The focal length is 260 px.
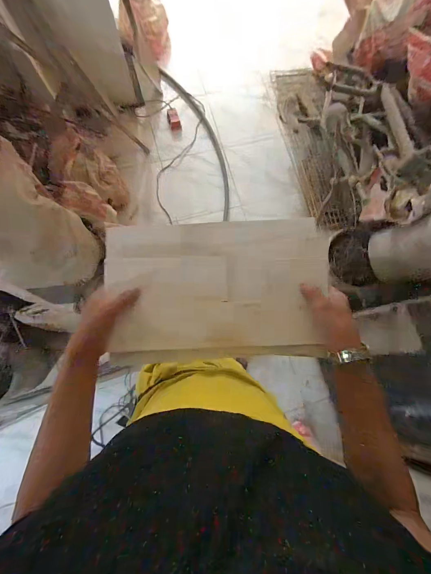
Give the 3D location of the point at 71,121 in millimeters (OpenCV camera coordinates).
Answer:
(-686, -793, 1249)

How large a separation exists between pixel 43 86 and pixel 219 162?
2.885 ft

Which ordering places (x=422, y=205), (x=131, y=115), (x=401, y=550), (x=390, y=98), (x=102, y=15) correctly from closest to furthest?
(x=401, y=550) → (x=422, y=205) → (x=390, y=98) → (x=102, y=15) → (x=131, y=115)

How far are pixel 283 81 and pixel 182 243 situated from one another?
166.9 centimetres

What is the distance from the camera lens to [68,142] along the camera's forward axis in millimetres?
1231

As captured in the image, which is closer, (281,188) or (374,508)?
(374,508)

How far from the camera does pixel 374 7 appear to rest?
1.093m

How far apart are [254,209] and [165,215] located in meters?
0.512

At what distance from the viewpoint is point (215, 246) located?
49.9cm

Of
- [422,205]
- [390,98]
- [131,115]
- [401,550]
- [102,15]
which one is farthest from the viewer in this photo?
[131,115]

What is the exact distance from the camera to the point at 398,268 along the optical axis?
105.5cm

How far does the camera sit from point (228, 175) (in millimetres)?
1504

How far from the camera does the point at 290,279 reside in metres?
0.510

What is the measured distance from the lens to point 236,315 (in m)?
0.513

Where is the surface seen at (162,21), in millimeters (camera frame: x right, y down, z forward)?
(-308, -1544, 1525)

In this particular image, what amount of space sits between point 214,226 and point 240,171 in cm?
116.9

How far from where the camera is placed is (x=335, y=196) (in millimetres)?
1191

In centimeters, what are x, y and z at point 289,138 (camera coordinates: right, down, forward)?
(42.7, -85.7, 149.4)

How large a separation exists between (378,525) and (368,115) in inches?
60.26

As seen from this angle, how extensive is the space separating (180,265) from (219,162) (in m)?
1.272

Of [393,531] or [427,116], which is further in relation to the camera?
[427,116]

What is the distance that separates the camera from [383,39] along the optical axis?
111.3cm

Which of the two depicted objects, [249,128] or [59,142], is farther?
[249,128]
